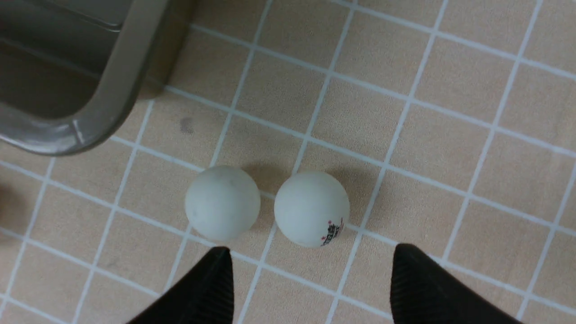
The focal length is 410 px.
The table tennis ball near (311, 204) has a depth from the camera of 19.8 cm.
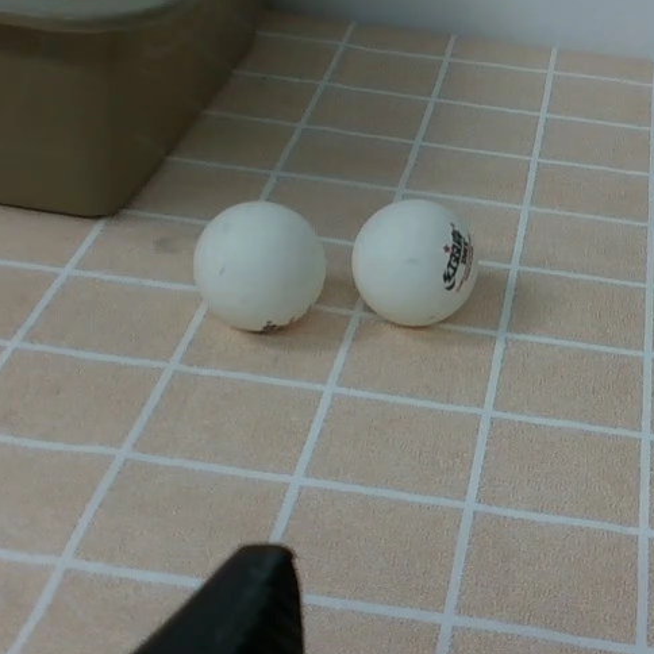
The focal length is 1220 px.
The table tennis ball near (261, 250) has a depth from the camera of 36.3 cm.
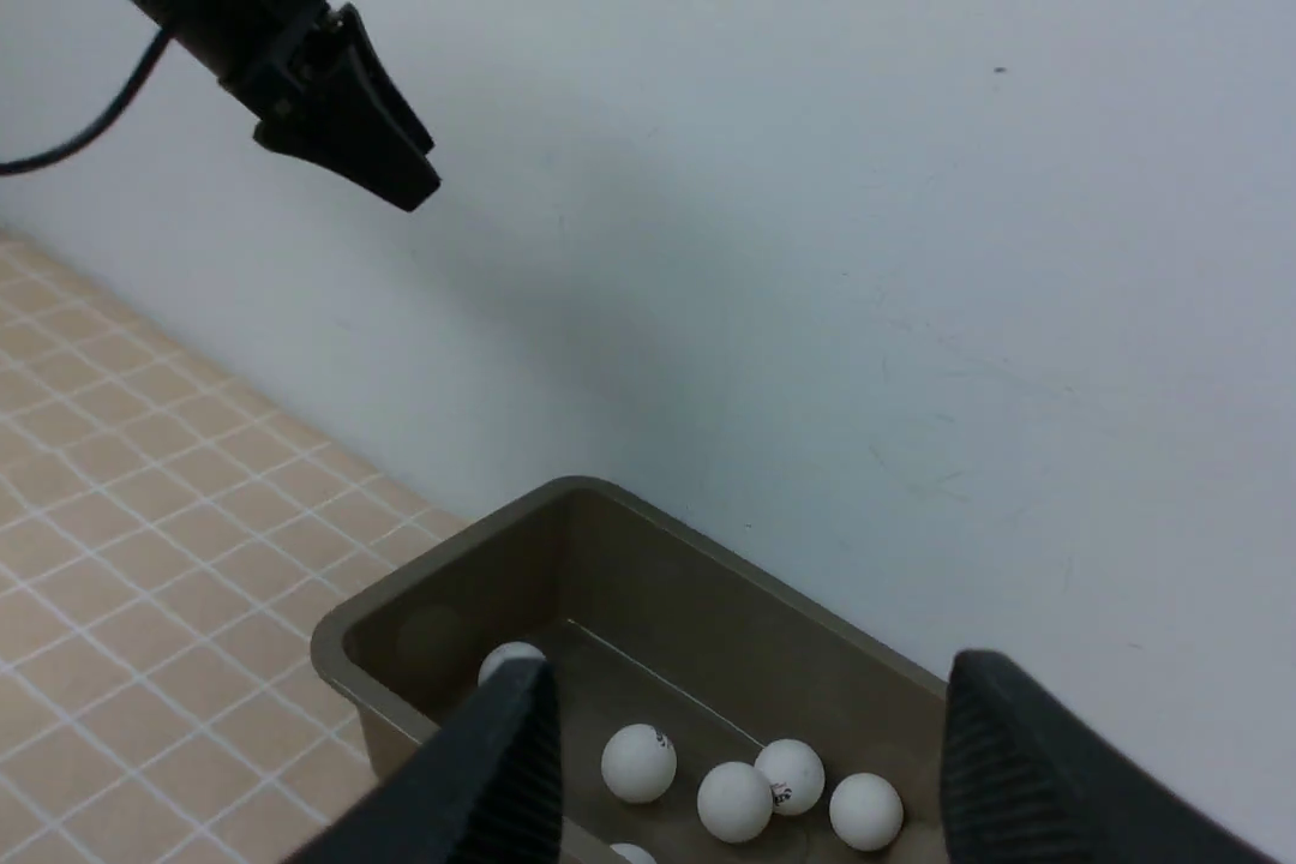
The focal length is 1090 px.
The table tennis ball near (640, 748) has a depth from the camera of 58.5 cm.
